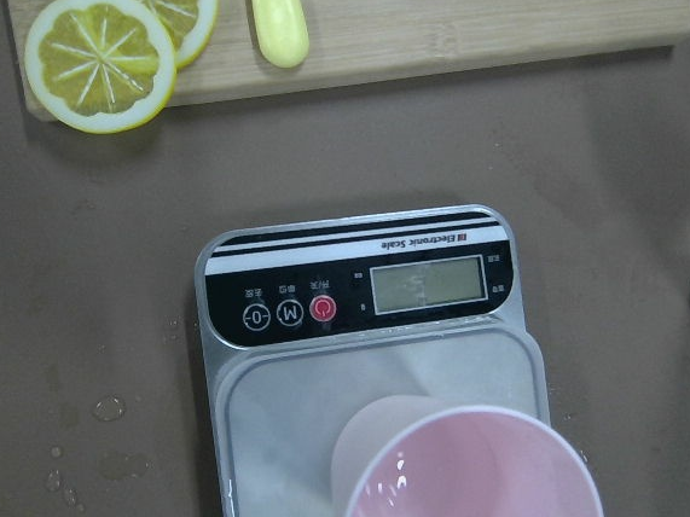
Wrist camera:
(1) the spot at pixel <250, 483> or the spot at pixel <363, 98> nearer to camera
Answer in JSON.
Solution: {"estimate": "spot at pixel <250, 483>"}
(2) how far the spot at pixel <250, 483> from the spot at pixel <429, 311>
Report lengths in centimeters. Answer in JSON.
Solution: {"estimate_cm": 10.6}
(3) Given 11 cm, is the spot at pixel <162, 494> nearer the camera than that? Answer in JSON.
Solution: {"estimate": false}
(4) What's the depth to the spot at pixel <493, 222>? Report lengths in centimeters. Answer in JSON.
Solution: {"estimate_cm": 26.5}
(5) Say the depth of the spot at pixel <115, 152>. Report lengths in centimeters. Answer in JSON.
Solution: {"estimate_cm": 25.4}
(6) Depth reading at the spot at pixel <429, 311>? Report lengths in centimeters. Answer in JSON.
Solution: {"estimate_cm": 25.7}
